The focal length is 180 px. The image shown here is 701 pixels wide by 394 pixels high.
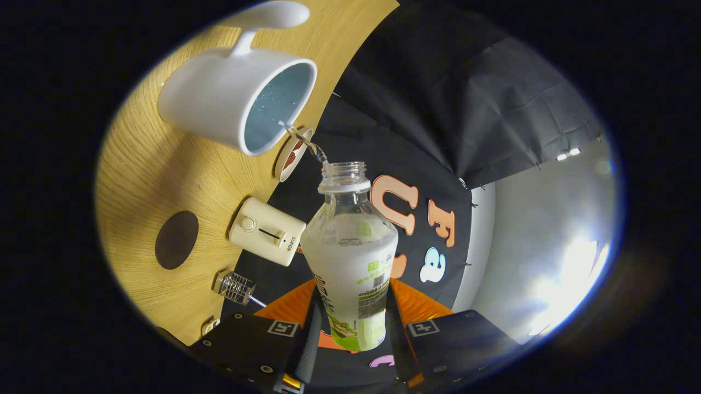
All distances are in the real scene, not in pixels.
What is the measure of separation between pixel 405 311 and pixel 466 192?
1455mm

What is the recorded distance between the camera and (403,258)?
0.72m

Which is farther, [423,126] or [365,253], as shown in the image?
[423,126]

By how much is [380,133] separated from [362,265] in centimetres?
94.4

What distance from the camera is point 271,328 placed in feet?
0.19

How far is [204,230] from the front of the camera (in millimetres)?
199

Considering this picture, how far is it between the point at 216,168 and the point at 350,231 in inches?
8.17

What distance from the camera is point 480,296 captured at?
1.55 m

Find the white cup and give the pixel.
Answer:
(218,98)

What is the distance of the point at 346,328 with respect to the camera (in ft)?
0.35

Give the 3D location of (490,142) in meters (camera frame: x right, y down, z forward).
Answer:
(0.878, -0.460, 0.841)

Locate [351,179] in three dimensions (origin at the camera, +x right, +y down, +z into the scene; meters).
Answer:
(-0.002, -0.014, 0.089)

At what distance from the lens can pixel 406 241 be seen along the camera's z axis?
756mm

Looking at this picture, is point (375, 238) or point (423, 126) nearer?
point (375, 238)

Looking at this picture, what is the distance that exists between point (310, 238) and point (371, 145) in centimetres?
83.5

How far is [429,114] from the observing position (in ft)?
2.56

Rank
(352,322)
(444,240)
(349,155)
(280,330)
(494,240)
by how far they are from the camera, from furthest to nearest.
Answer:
1. (494,240)
2. (444,240)
3. (349,155)
4. (352,322)
5. (280,330)

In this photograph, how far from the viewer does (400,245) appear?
73.3 cm
